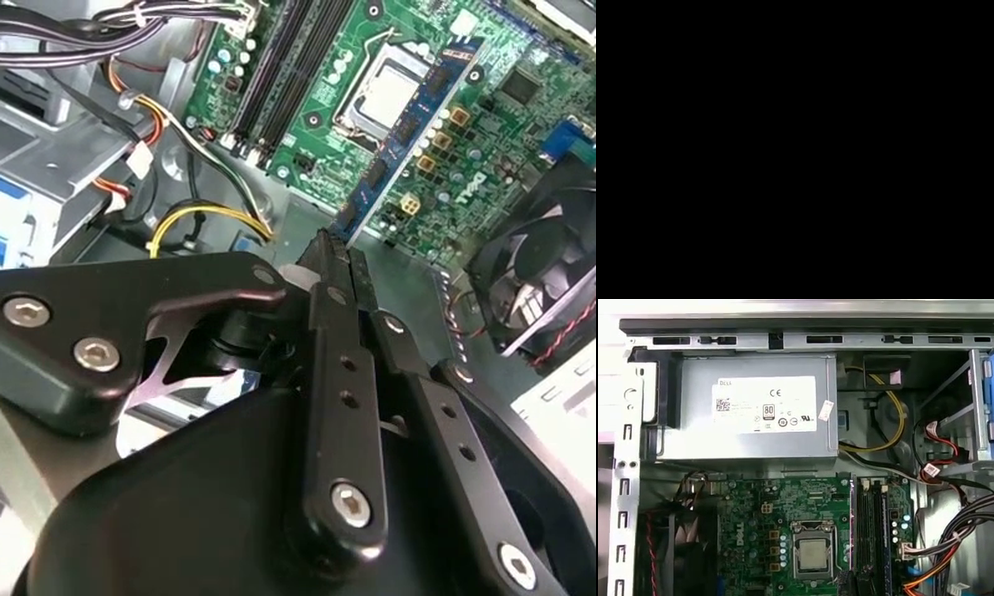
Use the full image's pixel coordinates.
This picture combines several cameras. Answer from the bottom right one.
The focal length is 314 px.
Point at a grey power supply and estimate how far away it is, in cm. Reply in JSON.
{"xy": [751, 406], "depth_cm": 23.4}
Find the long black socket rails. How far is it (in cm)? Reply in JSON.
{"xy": [870, 529], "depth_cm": 36.2}
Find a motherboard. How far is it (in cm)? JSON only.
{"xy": [767, 505], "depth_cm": 35.8}
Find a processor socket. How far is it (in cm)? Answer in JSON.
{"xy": [809, 554], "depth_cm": 35.6}
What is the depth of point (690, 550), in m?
0.255
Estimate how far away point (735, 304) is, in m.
0.223
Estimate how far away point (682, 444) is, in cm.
22.9
